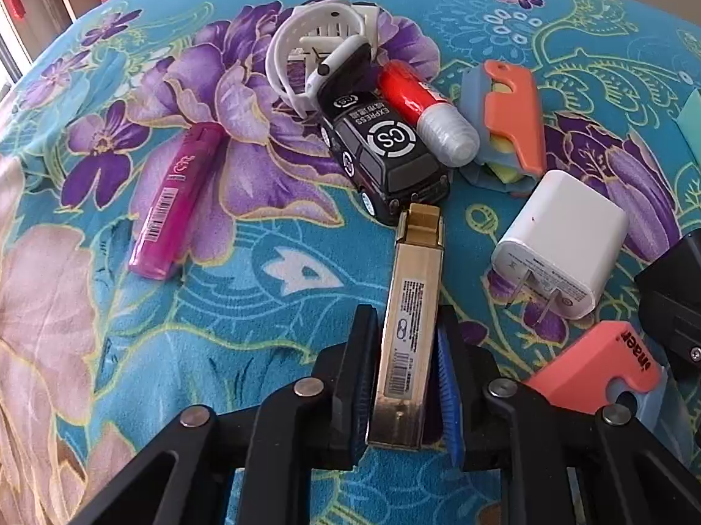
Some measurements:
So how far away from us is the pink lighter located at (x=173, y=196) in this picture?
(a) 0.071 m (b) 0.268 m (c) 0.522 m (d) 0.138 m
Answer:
d
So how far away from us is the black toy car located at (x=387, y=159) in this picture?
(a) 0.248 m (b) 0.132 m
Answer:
b
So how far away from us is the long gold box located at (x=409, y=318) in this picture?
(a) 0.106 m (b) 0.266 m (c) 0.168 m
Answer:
a
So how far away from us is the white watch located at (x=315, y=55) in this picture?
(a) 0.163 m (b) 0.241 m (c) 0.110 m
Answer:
a
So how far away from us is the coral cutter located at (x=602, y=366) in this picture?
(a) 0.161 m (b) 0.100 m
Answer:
b
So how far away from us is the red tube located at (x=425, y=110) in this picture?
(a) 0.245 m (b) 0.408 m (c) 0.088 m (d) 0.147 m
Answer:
d
